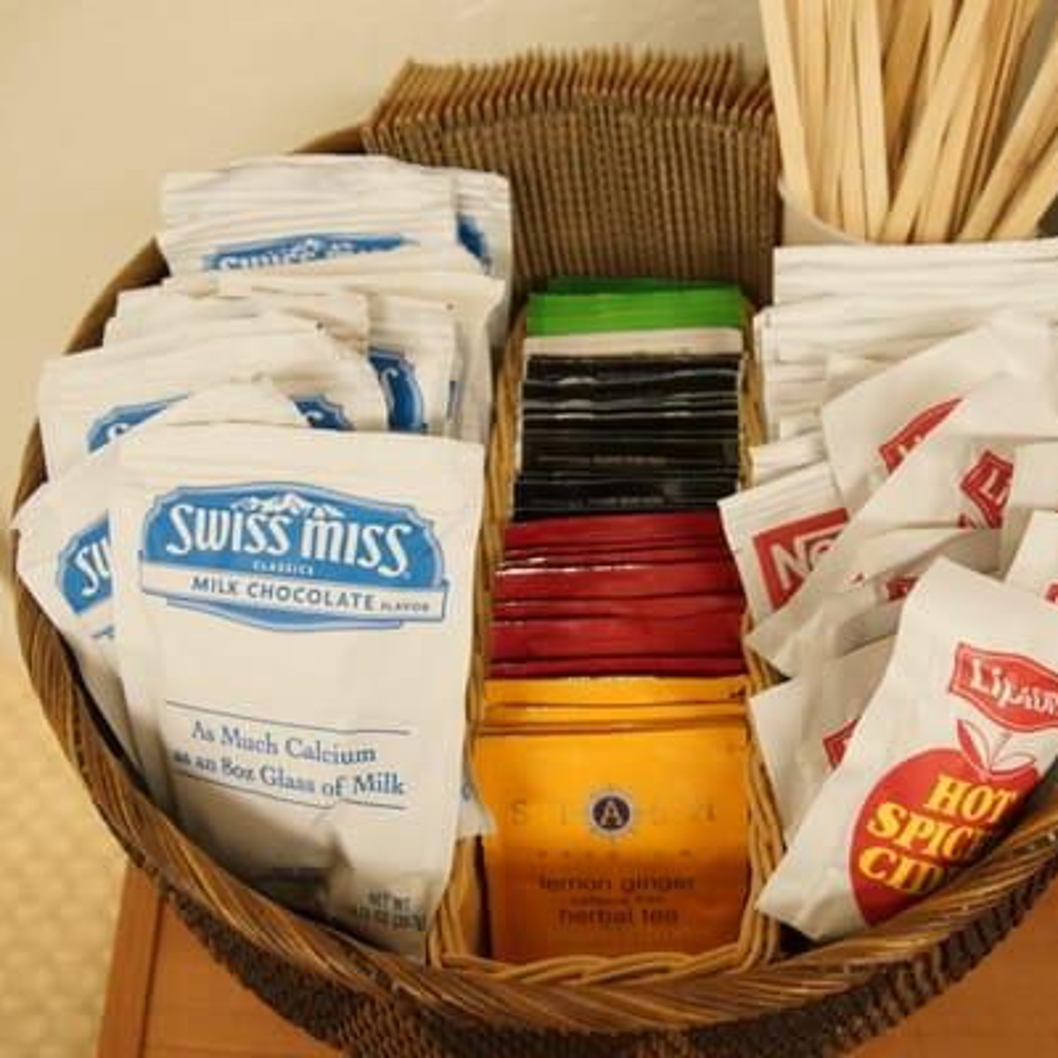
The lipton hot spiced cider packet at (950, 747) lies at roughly 0.440 meters from the camera.
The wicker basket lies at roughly 0.421 meters from the camera.
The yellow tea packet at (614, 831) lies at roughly 0.490 meters from the camera.
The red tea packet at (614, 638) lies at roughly 0.501 meters from the camera.
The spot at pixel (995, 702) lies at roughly 0.439 meters from the camera.
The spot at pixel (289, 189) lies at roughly 0.530 meters from the camera.
